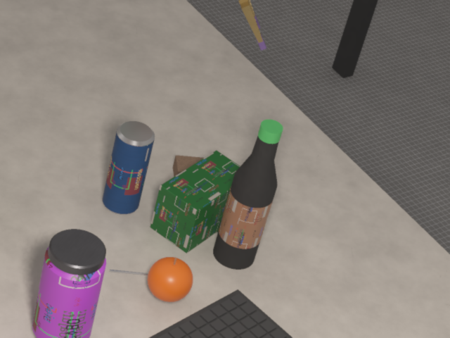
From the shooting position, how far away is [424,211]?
10.646 feet

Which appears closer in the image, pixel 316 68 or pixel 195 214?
pixel 195 214

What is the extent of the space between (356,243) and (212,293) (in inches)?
10.30

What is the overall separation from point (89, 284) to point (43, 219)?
0.897ft

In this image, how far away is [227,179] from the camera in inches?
76.07

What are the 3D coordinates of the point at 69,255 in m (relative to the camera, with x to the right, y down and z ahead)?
(-0.186, 0.104, 1.648)

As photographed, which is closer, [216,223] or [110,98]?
[216,223]

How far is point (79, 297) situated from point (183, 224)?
270 millimetres

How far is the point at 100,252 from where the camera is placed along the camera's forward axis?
1664 millimetres

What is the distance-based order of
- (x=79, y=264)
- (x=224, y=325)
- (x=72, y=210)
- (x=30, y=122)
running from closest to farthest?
(x=79, y=264), (x=224, y=325), (x=72, y=210), (x=30, y=122)

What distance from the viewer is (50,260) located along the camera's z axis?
165.3 centimetres

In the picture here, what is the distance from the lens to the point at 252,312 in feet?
6.00

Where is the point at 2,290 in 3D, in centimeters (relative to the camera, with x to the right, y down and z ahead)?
(-28.9, 15.7, 178.5)

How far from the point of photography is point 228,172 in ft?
6.38

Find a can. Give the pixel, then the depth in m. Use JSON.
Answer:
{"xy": [128, 167], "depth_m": 1.890}

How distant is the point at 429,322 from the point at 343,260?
0.15 meters

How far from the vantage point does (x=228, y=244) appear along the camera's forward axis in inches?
74.36

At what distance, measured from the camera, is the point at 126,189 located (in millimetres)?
1913

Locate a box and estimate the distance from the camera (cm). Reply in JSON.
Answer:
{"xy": [194, 201], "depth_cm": 188.0}
